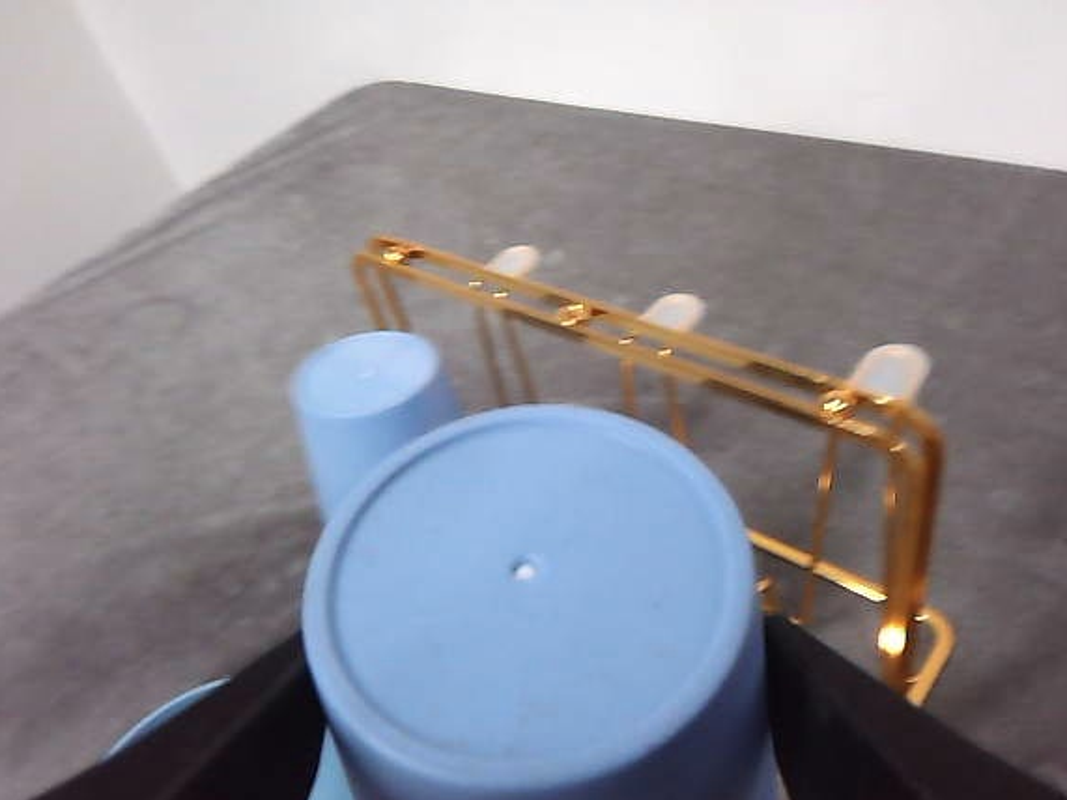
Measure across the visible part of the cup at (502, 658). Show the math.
Real size ≈ 5.1 cm
Opposite edges: (311, 670), (760, 644)
Size in the image = √((760 - 311)² + (670 - 644)²) = 450 px
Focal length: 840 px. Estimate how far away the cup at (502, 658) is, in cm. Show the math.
Depth = focal length · real size / size in the image = 840 · 5.1 / 450 = 9.5 cm
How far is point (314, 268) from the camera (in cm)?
67.6
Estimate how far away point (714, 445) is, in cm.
44.7
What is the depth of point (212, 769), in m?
0.086
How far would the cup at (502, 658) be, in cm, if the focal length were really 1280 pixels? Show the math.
Depth = focal length · real size / size in the image = 1280 · 5.1 / 450 = 14.5 cm
